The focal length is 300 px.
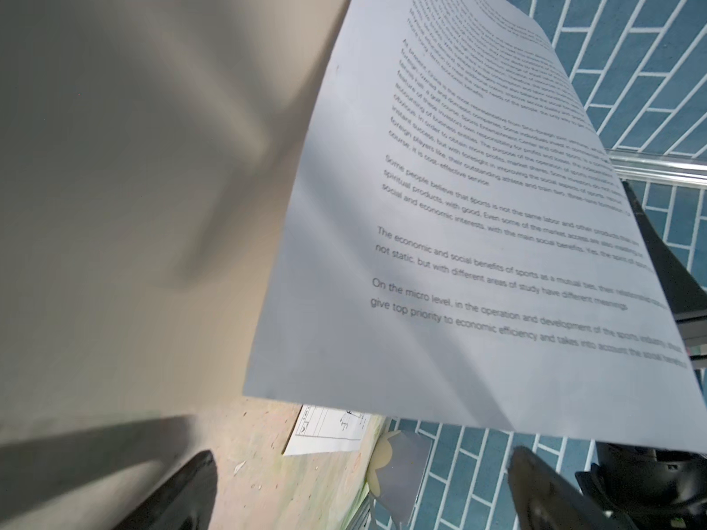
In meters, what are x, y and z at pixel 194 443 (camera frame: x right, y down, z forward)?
(-0.053, 0.056, 0.096)

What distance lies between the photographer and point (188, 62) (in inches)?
2.71

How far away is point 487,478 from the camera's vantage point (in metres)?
0.532

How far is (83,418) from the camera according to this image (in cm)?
6.4

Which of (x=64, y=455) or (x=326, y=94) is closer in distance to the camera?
(x=64, y=455)

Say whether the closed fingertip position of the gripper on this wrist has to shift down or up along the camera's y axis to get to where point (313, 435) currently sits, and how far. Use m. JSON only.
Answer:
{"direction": "down", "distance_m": 0.054}

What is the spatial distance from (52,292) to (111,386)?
0.083ft

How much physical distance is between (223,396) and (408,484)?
0.400 m

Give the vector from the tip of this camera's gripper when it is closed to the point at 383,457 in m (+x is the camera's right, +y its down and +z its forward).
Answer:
(0.044, 0.213, 0.334)

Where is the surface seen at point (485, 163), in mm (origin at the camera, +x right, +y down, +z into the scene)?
(65, -46, 147)

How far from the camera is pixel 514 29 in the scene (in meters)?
0.234

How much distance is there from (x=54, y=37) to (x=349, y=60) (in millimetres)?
95

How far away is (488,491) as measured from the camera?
1.717 ft

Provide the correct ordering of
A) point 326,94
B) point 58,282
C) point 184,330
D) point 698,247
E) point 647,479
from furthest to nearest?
point 698,247, point 647,479, point 326,94, point 184,330, point 58,282

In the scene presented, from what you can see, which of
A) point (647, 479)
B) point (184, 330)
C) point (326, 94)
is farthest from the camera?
point (647, 479)

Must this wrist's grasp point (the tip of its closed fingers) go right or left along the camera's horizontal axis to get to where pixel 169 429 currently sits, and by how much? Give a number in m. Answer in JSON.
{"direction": "left", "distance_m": 0.056}

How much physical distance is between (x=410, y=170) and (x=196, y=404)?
0.111 meters

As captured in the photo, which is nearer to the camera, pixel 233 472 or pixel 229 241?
pixel 229 241

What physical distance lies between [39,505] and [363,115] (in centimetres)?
13.7

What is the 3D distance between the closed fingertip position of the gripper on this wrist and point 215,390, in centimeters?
5.3

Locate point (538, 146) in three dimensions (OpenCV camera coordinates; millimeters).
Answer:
(104, -61, 168)

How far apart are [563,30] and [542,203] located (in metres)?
0.490

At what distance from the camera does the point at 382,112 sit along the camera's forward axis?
128 millimetres

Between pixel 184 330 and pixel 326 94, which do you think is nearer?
pixel 184 330

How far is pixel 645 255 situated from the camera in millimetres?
147

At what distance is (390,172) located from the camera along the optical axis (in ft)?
0.391

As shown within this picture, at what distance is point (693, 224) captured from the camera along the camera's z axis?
1.845 ft
